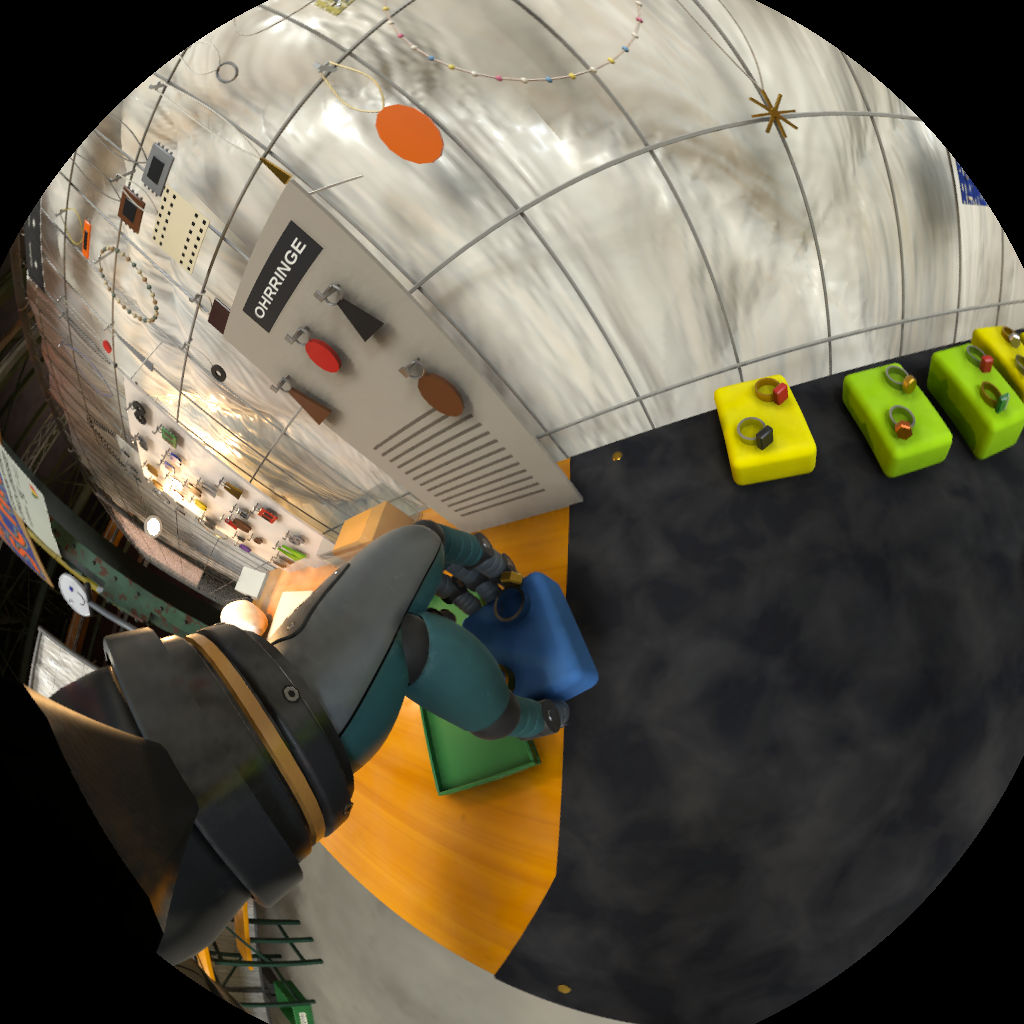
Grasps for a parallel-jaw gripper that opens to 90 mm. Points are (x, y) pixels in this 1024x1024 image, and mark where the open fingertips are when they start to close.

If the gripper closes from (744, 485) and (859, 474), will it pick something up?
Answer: No

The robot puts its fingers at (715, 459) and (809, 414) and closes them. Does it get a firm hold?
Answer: Yes

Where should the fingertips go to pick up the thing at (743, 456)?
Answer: [[711, 442], [812, 420]]

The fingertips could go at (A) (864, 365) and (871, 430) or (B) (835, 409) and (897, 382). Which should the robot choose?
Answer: B

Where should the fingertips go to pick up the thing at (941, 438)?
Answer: [[865, 453], [954, 449]]

